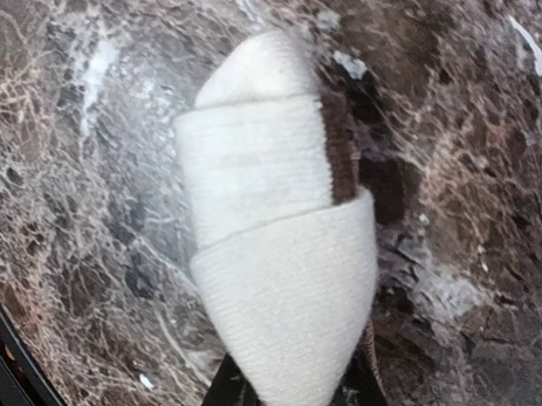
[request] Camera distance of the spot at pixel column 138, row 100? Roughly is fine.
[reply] The camera depth at the spot at pixel column 138, row 100 is 4 in.
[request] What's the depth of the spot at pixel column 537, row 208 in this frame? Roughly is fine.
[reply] From the lens, the spot at pixel column 537, row 208 is about 3 in away.
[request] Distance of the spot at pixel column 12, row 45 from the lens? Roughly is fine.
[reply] The distance between the lens and the spot at pixel column 12, row 45 is 4 in.
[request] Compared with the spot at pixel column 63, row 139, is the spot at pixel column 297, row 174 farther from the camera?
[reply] no
